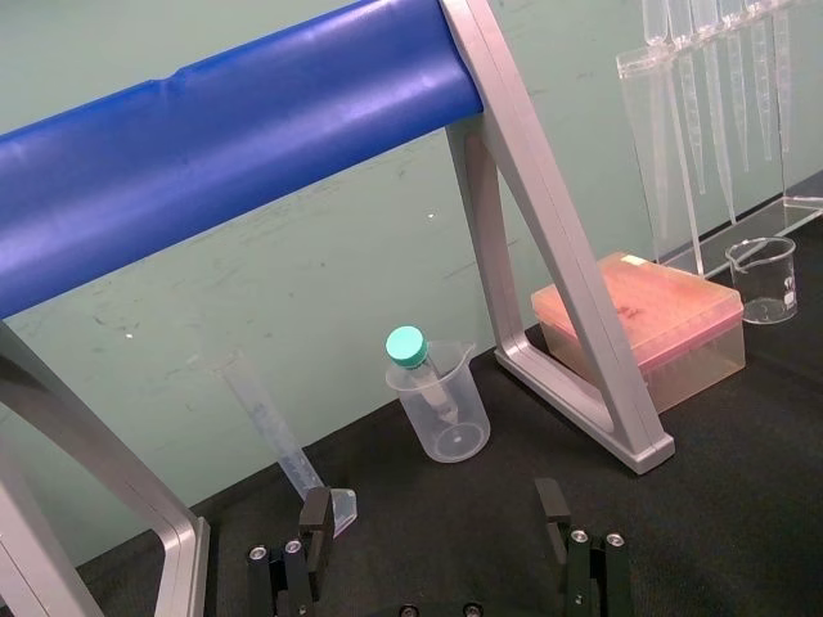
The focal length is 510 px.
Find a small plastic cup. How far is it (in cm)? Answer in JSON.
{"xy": [444, 414], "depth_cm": 32.8}
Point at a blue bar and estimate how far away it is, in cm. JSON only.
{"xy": [233, 143], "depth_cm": 24.1}
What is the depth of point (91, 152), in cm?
23.4
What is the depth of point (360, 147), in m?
0.25
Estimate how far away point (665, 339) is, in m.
0.28
